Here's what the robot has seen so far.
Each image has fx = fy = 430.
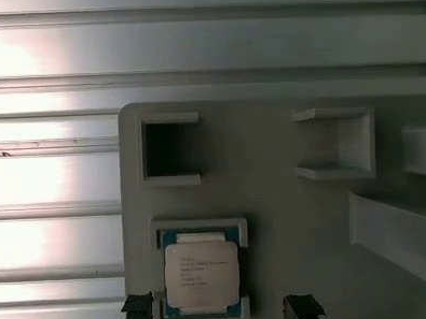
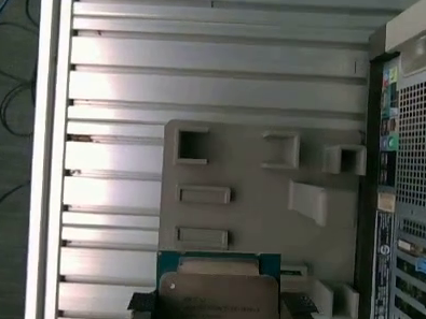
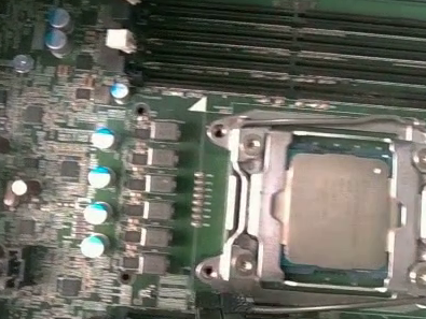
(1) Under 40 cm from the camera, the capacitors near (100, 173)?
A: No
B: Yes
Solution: B
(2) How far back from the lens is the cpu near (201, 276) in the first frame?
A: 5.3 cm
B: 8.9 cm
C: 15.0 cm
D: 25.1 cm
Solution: D
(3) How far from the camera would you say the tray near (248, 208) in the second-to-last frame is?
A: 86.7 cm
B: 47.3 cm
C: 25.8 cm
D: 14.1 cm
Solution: B
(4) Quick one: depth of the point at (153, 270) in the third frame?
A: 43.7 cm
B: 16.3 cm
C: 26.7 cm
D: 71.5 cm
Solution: B
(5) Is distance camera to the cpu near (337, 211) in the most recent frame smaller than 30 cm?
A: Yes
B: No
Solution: A
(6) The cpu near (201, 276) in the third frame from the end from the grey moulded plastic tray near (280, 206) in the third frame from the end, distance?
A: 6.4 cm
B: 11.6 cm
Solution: A
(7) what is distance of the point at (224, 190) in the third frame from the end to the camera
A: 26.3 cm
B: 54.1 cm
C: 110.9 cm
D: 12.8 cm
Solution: A
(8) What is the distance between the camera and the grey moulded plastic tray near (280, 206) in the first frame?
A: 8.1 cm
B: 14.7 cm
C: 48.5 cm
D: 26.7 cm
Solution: D
